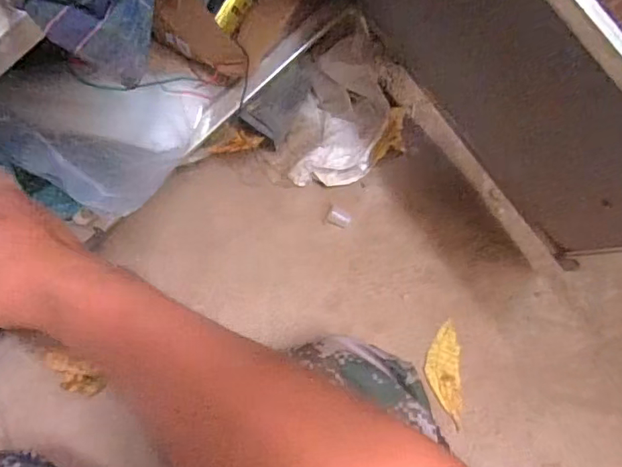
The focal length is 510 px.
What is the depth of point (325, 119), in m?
0.592
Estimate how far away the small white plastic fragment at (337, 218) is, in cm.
62.4
